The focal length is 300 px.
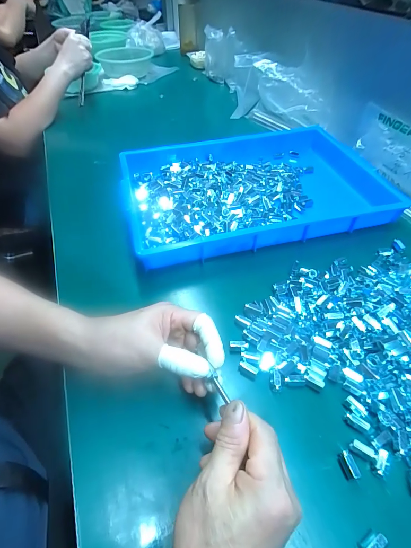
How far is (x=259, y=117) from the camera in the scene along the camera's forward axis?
0.754 m

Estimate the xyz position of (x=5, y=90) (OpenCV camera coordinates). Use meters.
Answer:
(-0.533, -0.490, 0.778)

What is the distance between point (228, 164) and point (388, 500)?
52.2 cm

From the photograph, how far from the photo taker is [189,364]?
273 mm

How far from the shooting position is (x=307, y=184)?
56.3cm

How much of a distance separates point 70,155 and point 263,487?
3.095ft

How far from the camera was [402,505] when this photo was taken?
25.3 cm

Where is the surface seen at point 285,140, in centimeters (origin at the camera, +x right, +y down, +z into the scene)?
(16.5, -27.6, 61.9)

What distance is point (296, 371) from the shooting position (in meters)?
0.319

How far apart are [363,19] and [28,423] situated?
94.5 cm

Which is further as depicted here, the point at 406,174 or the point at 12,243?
the point at 12,243

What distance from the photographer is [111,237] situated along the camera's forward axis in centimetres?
103.2

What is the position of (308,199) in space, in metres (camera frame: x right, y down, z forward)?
(0.180, -0.131, 0.523)

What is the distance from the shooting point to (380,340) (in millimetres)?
320

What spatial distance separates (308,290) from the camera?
373mm

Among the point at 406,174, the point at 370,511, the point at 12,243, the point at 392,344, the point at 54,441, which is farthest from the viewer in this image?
the point at 12,243

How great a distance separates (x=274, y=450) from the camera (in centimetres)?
21.3

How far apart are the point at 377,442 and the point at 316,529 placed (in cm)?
9.4

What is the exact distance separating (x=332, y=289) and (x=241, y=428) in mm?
228

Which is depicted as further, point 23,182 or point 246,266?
point 23,182

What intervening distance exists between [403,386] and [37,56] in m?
1.254

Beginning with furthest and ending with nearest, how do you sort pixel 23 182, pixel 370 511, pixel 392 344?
pixel 23 182
pixel 392 344
pixel 370 511

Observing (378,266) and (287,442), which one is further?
(378,266)
